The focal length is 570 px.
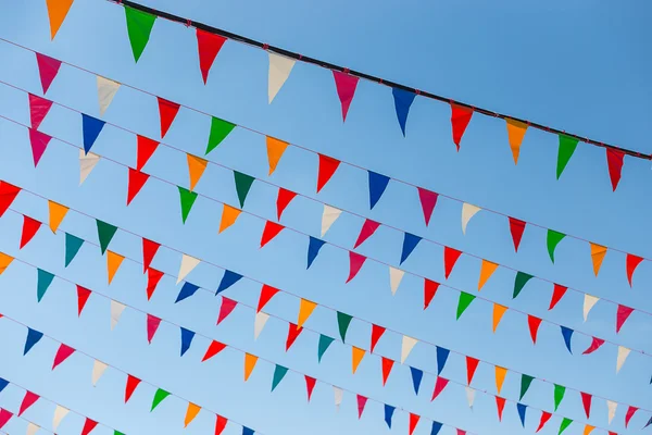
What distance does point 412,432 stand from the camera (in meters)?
7.79

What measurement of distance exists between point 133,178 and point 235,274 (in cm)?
155

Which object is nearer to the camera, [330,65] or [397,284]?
[330,65]

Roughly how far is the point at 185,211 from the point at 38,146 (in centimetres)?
143

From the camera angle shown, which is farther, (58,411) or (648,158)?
(58,411)

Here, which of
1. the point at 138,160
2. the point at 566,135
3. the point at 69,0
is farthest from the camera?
the point at 138,160

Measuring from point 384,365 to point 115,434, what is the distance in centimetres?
345

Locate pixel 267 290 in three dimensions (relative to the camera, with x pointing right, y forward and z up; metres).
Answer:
(-0.66, 6.46, -0.83)

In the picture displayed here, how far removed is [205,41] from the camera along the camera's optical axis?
3910 millimetres

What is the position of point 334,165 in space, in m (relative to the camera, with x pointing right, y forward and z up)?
(0.07, 5.25, 0.47)

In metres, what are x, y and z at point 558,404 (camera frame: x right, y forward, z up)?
(3.06, 7.57, -2.46)

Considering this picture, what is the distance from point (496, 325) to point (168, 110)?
14.3 ft

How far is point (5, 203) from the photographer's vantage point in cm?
562

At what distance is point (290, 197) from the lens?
570 centimetres

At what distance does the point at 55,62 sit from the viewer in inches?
179

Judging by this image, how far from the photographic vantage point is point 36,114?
4988mm

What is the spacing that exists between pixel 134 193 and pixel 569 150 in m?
3.94

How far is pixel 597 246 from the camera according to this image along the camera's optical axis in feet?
19.2

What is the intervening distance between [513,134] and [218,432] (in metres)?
5.50

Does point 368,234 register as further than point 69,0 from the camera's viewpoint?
Yes

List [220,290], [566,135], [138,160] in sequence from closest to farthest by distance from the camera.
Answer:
[566,135]
[138,160]
[220,290]

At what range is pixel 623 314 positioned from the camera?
21.5 ft

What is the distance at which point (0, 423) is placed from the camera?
24.2ft
